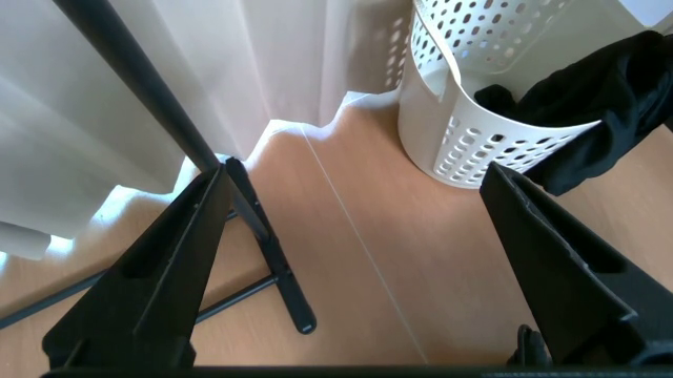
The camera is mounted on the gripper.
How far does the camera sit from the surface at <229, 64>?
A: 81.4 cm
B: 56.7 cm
B: 56.7 cm
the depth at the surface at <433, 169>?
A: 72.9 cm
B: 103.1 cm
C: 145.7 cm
A: 72.9 cm
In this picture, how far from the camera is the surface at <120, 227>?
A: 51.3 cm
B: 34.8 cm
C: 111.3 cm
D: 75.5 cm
D: 75.5 cm
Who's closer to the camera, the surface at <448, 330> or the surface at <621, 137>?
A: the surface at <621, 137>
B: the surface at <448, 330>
A: the surface at <621, 137>
